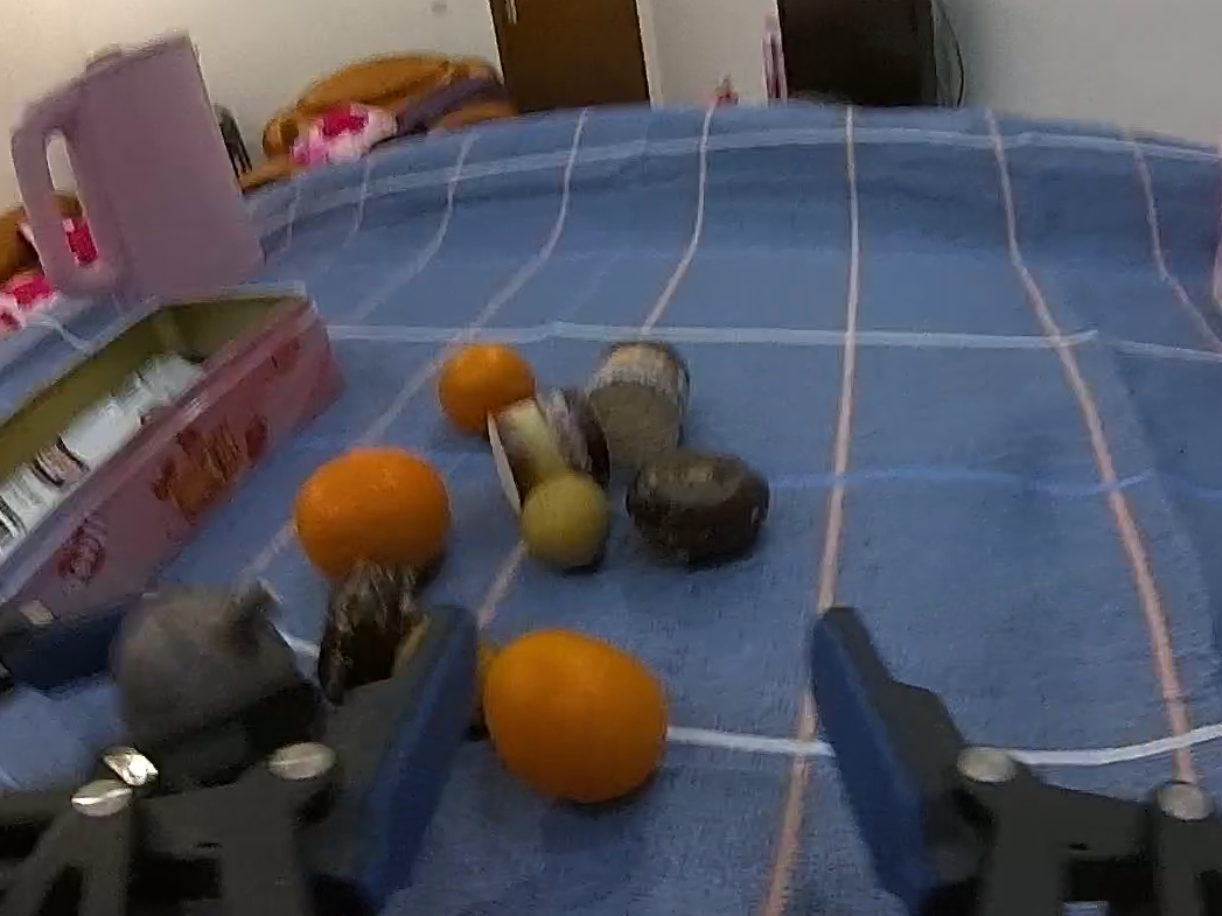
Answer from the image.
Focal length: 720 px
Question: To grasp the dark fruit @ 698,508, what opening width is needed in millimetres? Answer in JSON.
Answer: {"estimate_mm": 37}

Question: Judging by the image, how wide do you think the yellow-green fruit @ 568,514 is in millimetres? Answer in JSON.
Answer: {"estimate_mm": 24}

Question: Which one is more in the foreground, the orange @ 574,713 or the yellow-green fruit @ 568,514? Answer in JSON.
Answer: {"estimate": "orange"}

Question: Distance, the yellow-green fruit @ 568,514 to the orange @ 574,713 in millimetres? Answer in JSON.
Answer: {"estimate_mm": 70}

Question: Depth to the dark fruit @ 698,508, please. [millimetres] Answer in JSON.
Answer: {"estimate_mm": 184}

